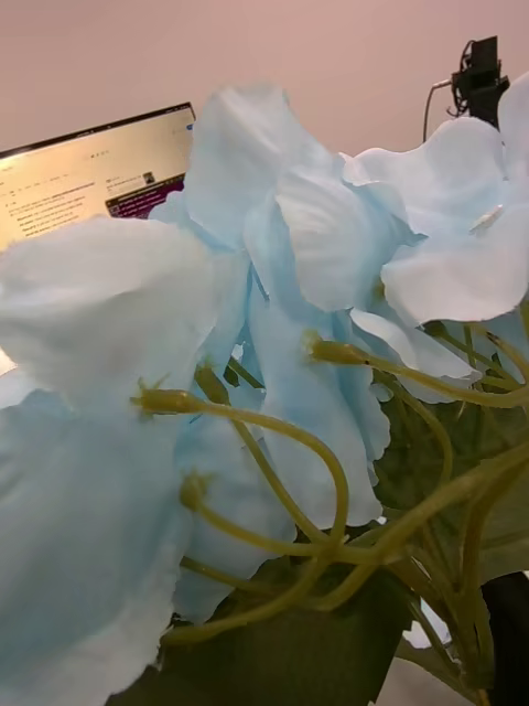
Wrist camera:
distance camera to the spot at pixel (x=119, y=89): 1.81 m
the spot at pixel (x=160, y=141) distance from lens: 1.97 m
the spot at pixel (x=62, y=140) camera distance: 1.91 m
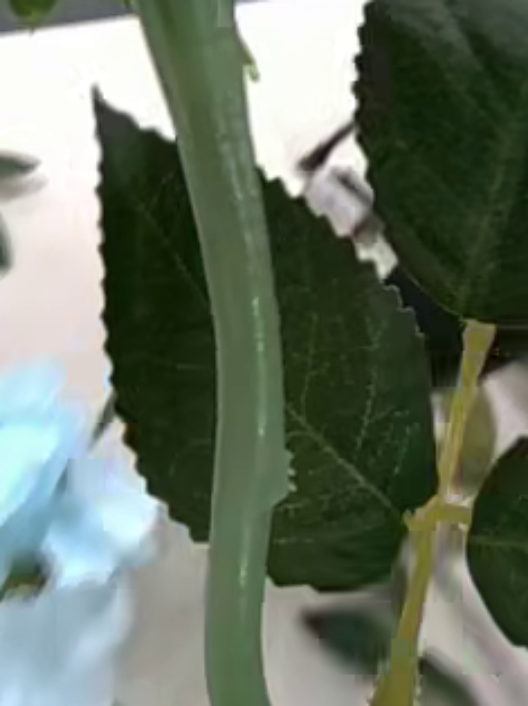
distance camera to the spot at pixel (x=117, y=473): 0.33 m
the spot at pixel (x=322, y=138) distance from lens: 0.72 m
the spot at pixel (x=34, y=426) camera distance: 0.32 m
